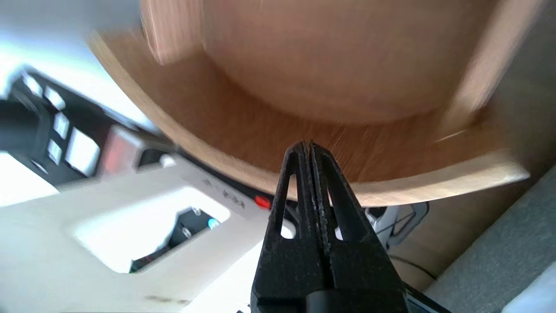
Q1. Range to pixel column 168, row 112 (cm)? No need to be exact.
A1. 24 cm

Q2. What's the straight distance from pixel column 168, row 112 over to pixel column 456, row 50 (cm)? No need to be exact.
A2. 24 cm

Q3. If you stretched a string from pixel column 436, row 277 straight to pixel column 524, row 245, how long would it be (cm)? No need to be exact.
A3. 41 cm

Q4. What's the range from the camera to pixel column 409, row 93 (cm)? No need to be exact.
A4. 23 cm

